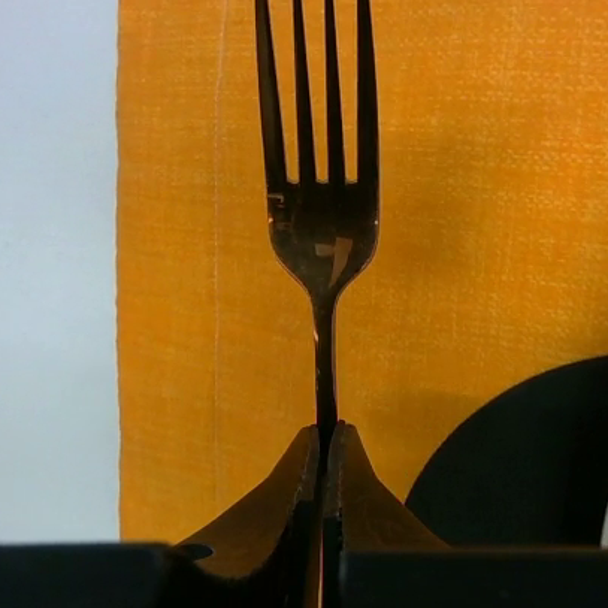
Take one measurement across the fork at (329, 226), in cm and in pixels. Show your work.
True size ≈ 2.3 cm
Edge pixels: (269, 230), (377, 224)
Size in pixels = √((377 − 269)² + (230 − 224)²) = 108 px
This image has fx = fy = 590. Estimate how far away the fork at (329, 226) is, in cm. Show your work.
Depth = focal length × true size / size in pixels = 590 × 2.3 / 108 = 12.6 cm
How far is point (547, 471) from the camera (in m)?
0.177
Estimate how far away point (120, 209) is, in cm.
21.5
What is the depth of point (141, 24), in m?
0.198
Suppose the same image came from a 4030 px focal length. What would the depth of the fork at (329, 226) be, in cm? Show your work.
Depth = focal length × true size / size in pixels = 4030 × 2.3 / 108 = 85.8 cm
